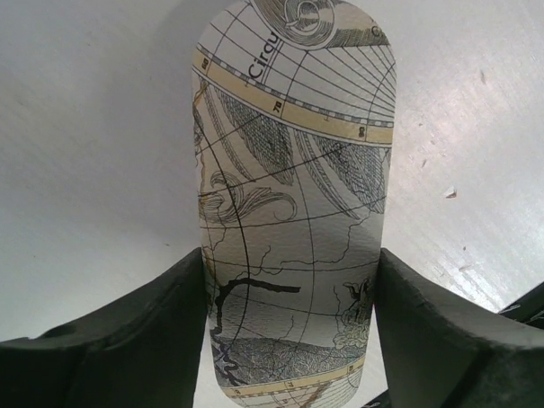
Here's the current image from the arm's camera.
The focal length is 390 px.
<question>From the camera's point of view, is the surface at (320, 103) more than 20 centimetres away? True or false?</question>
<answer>False</answer>
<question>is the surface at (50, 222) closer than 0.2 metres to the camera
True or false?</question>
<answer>True</answer>
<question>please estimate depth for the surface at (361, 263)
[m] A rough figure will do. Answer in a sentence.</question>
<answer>From the viewpoint of this photo, the surface at (361, 263) is 0.12 metres away.</answer>
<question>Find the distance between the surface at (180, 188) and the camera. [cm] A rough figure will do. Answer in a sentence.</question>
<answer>Relative to the camera, the surface at (180, 188) sits at a depth of 15 centimetres.</answer>
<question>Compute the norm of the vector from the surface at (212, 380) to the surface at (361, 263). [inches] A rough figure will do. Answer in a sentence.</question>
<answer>A straight line from the surface at (212, 380) to the surface at (361, 263) would be 4 inches long.</answer>
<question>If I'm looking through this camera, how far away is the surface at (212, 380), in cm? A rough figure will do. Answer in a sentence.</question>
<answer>In this image, the depth of the surface at (212, 380) is roughly 19 centimetres.</answer>
